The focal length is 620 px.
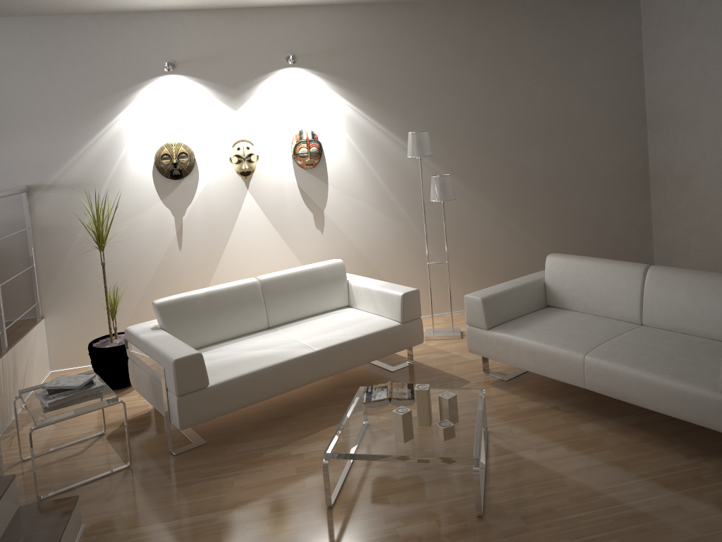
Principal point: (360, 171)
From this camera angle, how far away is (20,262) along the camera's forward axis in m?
4.85

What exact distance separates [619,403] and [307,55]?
136 inches

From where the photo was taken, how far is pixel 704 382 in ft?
9.57

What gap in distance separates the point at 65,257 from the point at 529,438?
3701 millimetres

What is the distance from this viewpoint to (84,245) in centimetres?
494

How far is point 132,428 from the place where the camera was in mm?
3802

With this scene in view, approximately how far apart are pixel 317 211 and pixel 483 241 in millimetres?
1552

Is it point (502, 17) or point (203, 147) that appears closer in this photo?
point (203, 147)

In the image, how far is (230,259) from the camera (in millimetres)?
5176

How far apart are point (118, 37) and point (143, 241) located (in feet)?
5.42

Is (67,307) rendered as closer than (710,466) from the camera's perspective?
No

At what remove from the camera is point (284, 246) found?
5.26m

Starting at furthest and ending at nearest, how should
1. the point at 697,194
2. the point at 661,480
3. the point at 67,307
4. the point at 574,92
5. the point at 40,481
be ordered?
the point at 574,92, the point at 697,194, the point at 67,307, the point at 40,481, the point at 661,480

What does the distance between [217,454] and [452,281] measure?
2780mm

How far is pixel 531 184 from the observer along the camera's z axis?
5.70 m

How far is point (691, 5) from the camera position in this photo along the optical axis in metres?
5.23

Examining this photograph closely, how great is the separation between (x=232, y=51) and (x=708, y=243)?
4352 millimetres

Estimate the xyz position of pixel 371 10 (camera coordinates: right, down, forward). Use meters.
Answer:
(0.09, -1.39, 5.33)

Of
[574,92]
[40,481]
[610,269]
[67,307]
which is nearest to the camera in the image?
[40,481]

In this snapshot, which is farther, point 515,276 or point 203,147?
point 515,276

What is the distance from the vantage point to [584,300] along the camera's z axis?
159 inches

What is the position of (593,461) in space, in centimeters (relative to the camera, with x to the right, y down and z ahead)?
(114, 141, 302)

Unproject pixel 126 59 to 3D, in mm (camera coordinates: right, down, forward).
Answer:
(-1875, -899, 4939)
